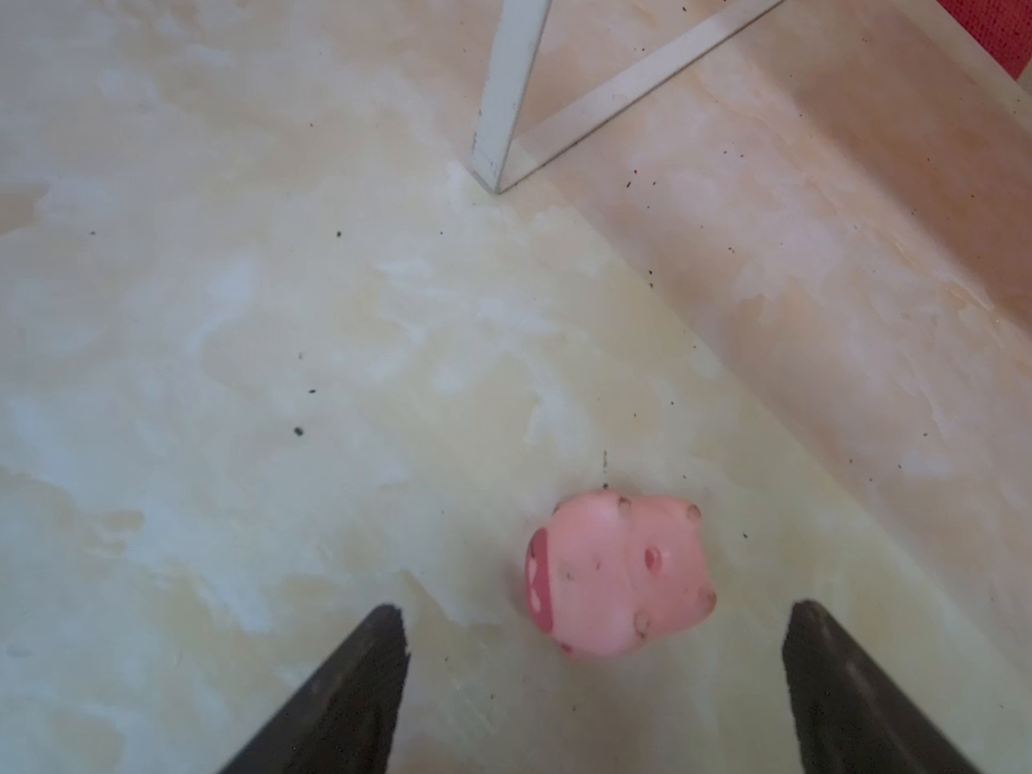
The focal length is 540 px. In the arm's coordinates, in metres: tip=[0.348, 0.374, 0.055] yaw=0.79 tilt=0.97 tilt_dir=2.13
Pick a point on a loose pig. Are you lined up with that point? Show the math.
Loose pig: at (618, 582)
Where the gripper would land if it went straight down: (569, 628)
Gap right in the image ≈ 0.010 m
Gap up in the image ≈ 0.008 m
Image right, in the arm's axes = (cos(yaw), sin(yaw)) = (cos(0.79), sin(0.79)) = (0.704, 0.710)
Image up, in the arm's axes = (-sin(yaw), cos(yaw)) = (-0.710, 0.704)
Move = gap right × image right + gap up × image up = 0.010 × (0.704, 0.710) + 0.008 × (-0.710, 0.704) = (0.001, 0.013) m
Target = tip + move = (0.348, 0.374) + (0.001, 0.013) = (0.349, 0.387) m
Distance to move = √(0.001² + 0.013²) = 0.013 m
Lined up (within 0.02 m)? 0.013 < 0.02, so yes
